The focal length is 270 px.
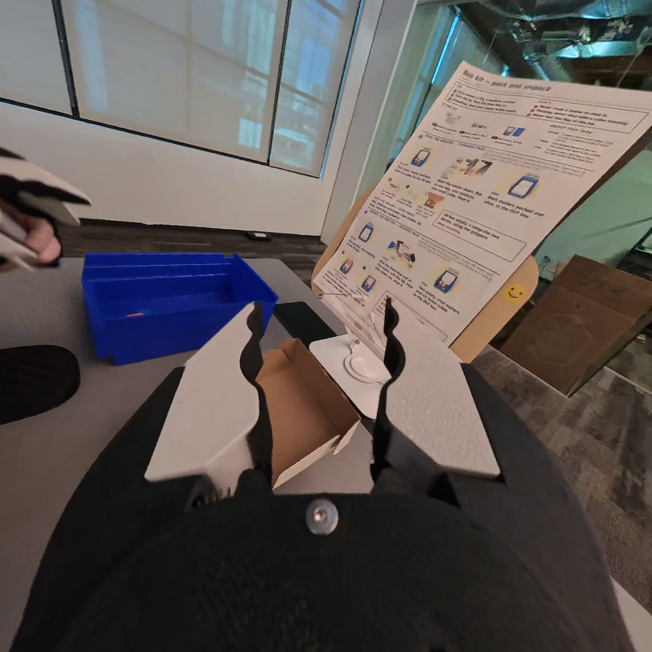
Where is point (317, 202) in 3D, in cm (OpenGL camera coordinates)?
(-11.2, 158.8, -352.8)

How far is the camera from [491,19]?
10.888 feet

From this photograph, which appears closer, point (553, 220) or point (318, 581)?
point (318, 581)

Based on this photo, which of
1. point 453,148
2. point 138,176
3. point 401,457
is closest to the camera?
point 401,457

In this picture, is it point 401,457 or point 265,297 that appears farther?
point 265,297

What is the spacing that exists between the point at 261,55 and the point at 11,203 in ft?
10.347

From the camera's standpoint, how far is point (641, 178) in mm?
4793

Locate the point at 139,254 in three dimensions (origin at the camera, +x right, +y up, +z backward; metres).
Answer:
(-0.370, 0.141, -0.541)

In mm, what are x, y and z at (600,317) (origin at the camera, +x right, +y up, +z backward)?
(1960, 64, -1955)

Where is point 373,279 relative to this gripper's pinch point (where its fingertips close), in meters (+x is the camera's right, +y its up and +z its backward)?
(0.084, 0.068, -0.322)

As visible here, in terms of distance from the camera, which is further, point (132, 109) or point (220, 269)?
point (132, 109)

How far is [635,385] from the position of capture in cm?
274.0

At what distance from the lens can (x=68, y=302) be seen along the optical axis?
521 mm

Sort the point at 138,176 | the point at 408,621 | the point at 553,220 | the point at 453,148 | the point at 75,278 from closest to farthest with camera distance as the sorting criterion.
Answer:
the point at 408,621 → the point at 553,220 → the point at 453,148 → the point at 75,278 → the point at 138,176

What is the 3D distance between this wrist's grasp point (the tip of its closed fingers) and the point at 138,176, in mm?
3004

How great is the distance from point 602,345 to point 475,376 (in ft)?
8.870

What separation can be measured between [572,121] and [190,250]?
266.8 cm

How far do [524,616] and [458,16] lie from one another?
509.4 cm

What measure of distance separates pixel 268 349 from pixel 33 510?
371mm

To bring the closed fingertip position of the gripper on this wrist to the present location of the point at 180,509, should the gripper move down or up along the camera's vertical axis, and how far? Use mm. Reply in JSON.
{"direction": "down", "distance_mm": 50}

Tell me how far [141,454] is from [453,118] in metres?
0.586

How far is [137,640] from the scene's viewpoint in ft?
0.123

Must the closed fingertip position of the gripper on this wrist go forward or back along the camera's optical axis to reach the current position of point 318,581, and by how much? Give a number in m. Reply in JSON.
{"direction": "back", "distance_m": 0.111}

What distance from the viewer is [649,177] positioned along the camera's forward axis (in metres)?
4.729

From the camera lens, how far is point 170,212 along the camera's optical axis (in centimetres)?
264.7

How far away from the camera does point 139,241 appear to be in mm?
2346

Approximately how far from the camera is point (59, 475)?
30.5 centimetres
